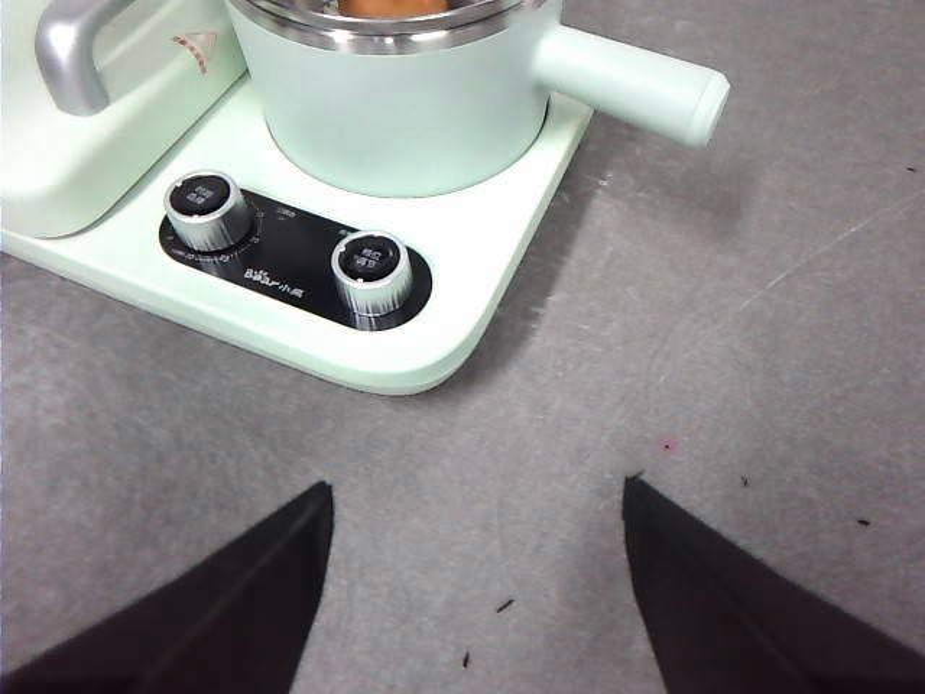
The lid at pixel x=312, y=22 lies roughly 21.1 cm from the fingertips.
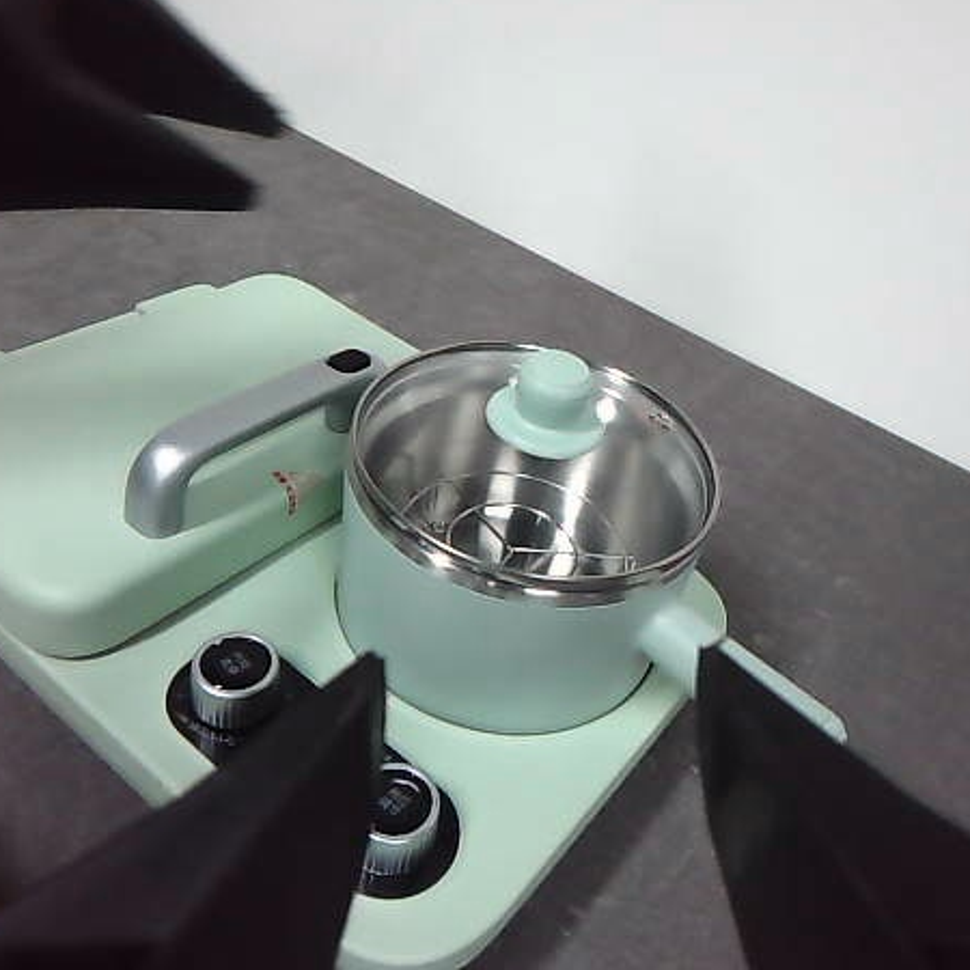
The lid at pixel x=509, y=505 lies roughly 33.2 cm from the fingertips.
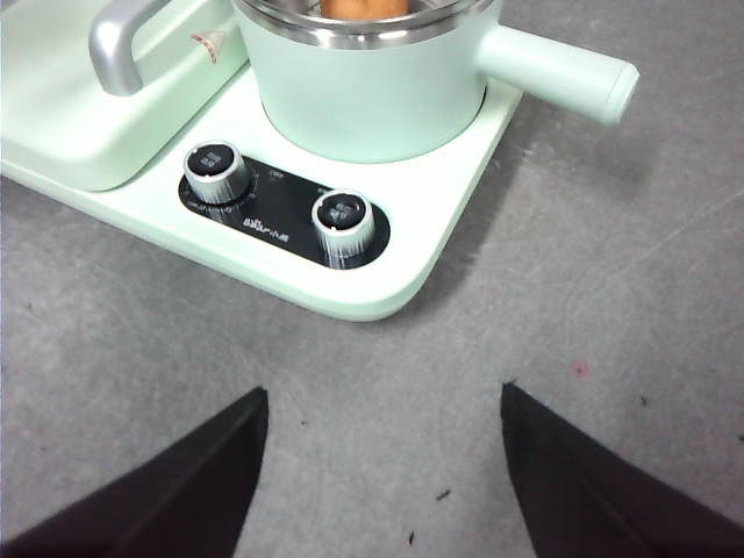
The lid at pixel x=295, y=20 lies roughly 21.0 cm from the fingertips.
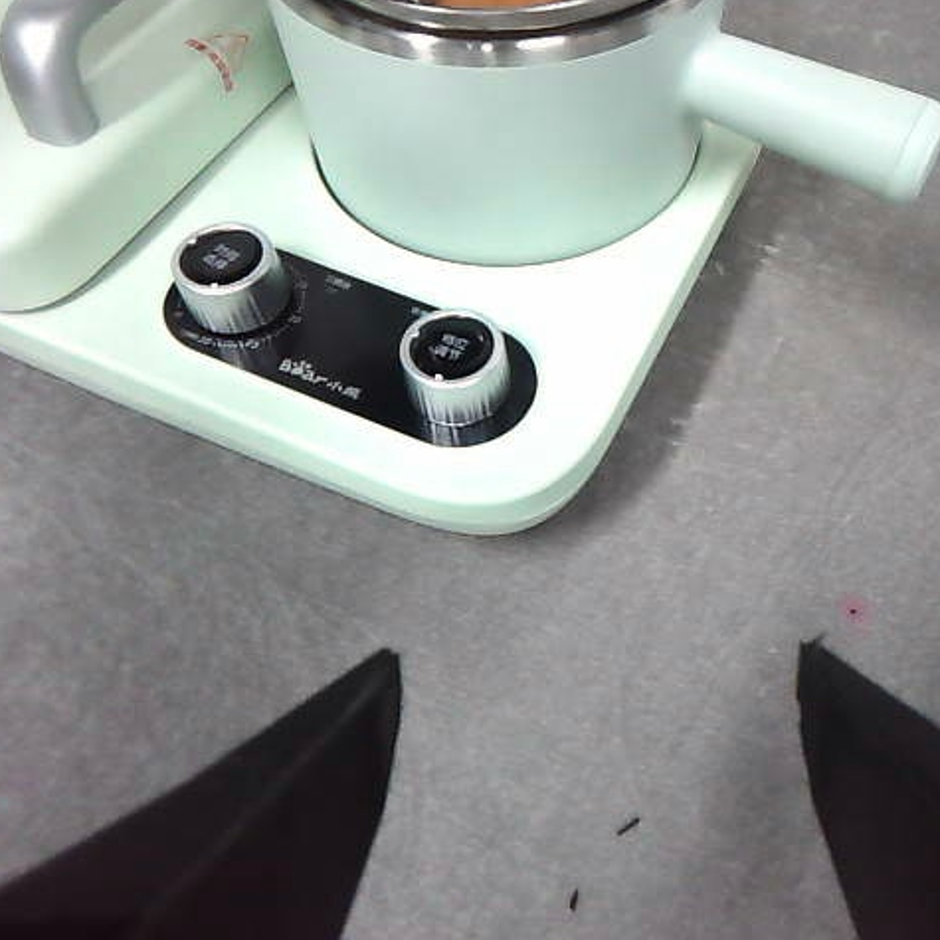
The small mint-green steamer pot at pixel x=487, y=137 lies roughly 20.3 cm from the fingertips.
